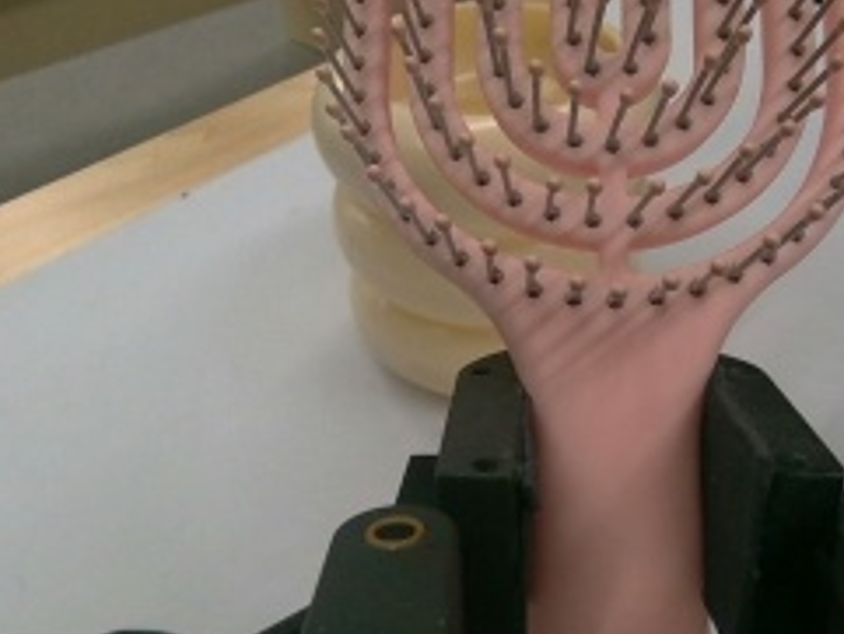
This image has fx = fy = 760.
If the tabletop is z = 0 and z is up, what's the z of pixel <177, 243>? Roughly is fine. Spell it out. zero centimetres
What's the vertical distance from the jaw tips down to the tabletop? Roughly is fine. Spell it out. eleven centimetres
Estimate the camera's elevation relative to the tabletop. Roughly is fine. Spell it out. nineteen centimetres
